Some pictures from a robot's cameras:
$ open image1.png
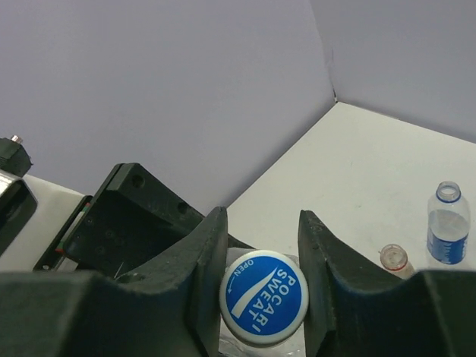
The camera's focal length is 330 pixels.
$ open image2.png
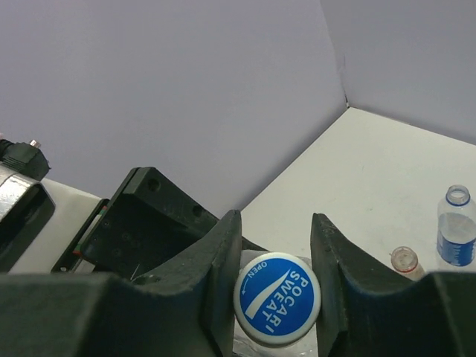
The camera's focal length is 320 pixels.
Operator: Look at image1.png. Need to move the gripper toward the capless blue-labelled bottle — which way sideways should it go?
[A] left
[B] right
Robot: [B] right
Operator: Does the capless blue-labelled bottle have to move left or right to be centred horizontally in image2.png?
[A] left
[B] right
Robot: [A] left
